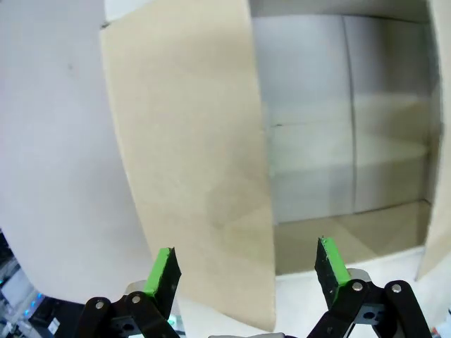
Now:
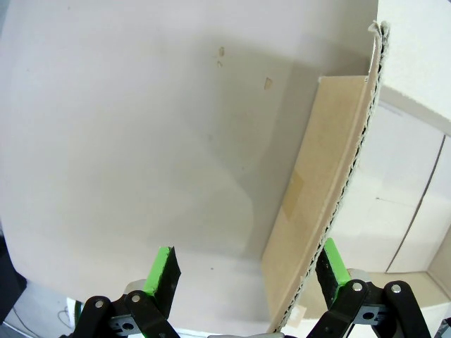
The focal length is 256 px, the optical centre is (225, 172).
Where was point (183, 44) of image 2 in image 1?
[47, 73]
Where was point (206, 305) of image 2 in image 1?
hidden
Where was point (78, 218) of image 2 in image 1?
[44, 230]
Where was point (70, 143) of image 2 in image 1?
[19, 174]
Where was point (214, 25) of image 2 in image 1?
[58, 49]
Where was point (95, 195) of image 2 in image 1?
[45, 207]
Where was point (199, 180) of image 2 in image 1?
[95, 169]
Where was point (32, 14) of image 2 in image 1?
out of view
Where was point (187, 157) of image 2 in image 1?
[80, 154]
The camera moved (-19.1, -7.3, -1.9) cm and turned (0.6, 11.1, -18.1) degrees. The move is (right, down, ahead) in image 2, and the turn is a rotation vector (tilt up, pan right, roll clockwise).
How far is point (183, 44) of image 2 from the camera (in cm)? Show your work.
Same point in image 1: (47, 73)
Lens distortion: too large to triangulate
Depth: about 24.2 cm
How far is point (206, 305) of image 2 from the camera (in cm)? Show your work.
Same point in image 1: hidden, so can't triangulate
Depth: about 36.6 cm
